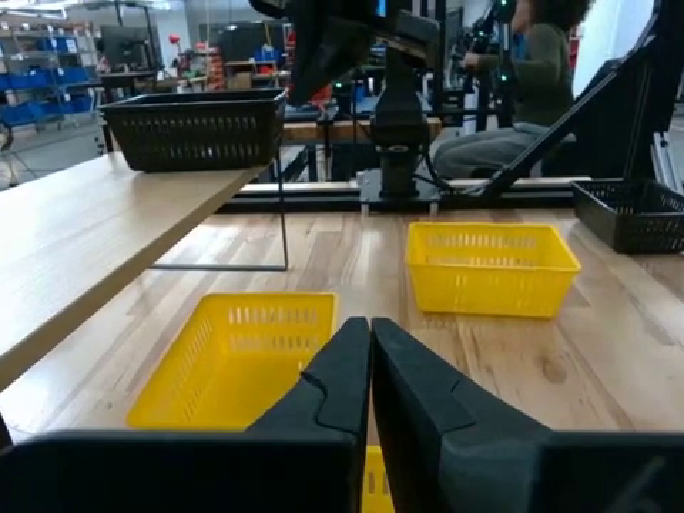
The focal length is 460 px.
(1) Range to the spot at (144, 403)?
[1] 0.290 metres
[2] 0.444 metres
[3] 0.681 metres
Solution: 1
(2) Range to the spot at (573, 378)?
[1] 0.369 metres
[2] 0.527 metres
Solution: 1
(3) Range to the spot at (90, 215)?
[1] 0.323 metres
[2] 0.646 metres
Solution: 1
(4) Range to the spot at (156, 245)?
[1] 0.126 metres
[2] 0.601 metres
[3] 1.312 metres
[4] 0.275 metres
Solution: 4
